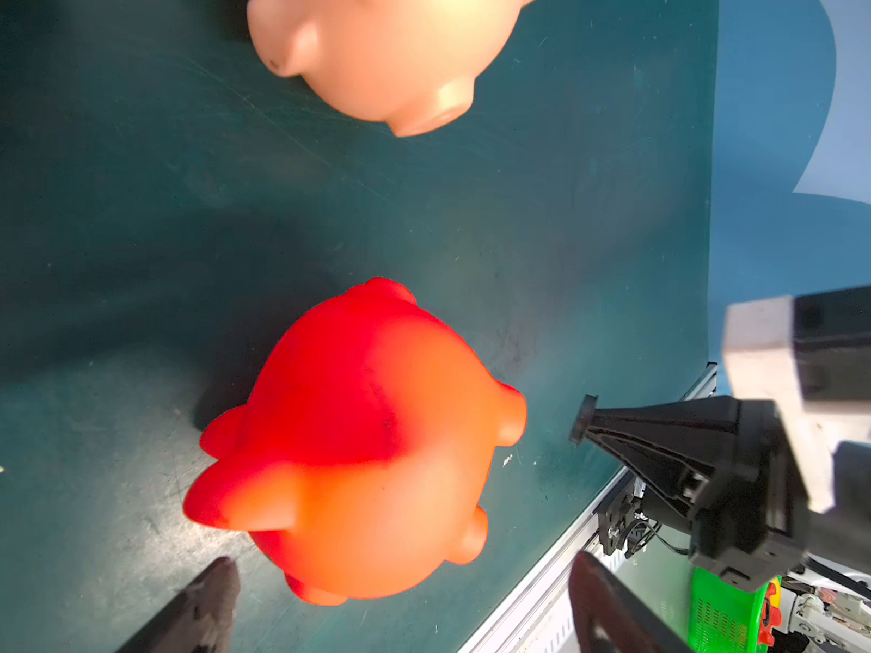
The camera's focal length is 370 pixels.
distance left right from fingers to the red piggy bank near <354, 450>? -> 0.014 m to the left.
